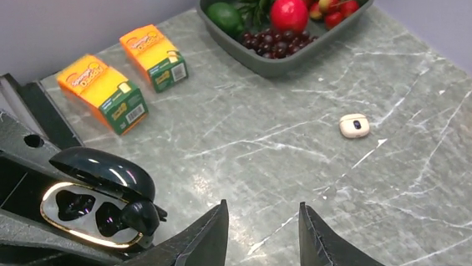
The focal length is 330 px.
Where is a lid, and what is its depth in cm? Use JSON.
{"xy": [104, 171], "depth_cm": 15.0}
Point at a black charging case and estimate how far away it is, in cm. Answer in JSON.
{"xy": [109, 210], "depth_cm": 16.1}
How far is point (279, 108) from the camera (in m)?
0.625
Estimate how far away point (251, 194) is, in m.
0.541
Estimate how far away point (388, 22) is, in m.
0.762
